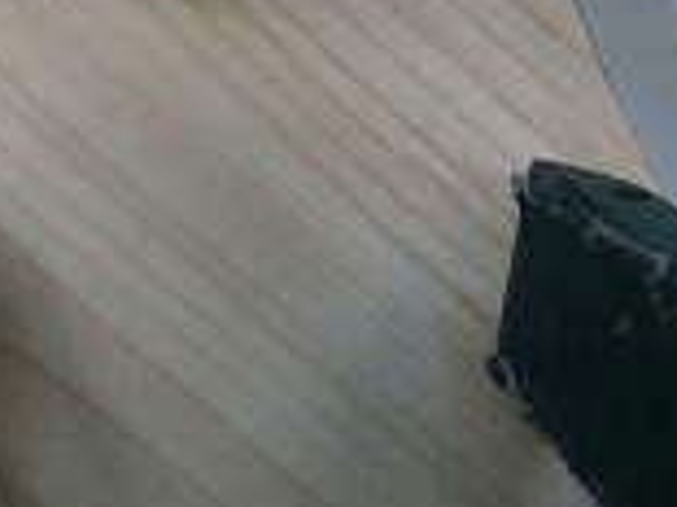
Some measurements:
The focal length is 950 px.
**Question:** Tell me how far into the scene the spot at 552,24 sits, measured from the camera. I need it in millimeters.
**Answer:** 137

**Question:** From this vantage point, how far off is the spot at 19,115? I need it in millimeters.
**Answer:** 115

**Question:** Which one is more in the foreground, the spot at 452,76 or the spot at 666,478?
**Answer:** spot at 666,478

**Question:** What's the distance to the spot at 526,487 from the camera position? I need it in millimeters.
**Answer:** 108

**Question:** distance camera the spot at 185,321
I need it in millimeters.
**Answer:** 108

